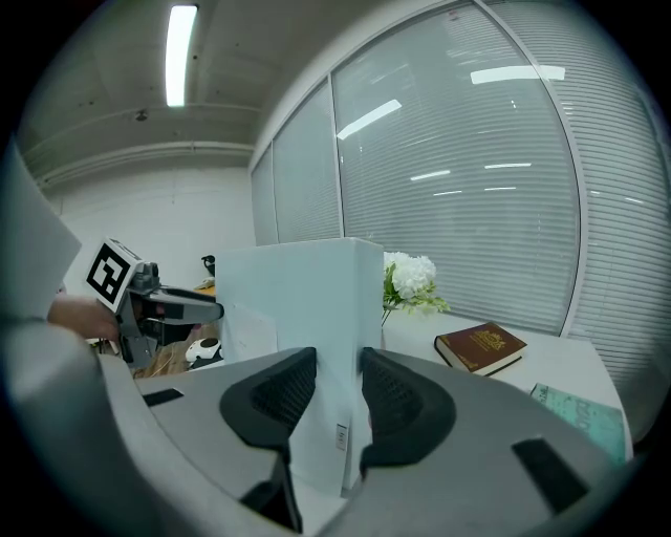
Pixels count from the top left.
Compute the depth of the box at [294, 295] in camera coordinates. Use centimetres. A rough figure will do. 12 centimetres.
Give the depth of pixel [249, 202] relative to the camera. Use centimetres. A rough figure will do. Its depth is about 250 centimetres.
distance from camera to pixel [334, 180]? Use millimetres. Approximately 946 millimetres.
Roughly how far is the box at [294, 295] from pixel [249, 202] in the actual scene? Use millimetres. They're about 3082 millimetres apart.
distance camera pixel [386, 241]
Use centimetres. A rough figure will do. About 77 centimetres.
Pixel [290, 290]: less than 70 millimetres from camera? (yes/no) no
